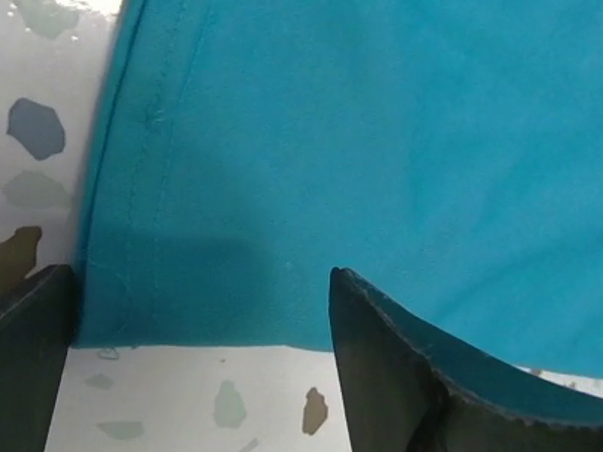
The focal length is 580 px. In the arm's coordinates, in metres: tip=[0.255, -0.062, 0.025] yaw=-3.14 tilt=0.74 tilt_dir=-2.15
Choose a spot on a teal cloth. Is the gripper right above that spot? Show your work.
Teal cloth: pixel (406, 64)
Going straight down, the gripper lands at: (176, 257)
Gap right in the picture ≈ 0.080 m
Gap up in the picture ≈ 0.052 m
Picture right, in the arm's axes = (cos(yaw), sin(yaw)) = (cos(-3.14), sin(-3.14)) = (-1.000, -0.002)
Picture up, in the arm's axes = (-sin(yaw), cos(yaw)) = (0.002, -1.000)
Move = gap right × picture right + gap up × picture up = 0.080 × (-1.000, -0.002) + 0.052 × (0.002, -1.000) = (-0.080, -0.052) m
Target = tip + move = (0.255, -0.062) + (-0.080, -0.052) = (0.175, -0.114) m
Length of the move = √((-0.080)² + (-0.052)²) = 0.095 m
Lined up (within 0.02 m)? 0.095 ≥ 0.02, so no
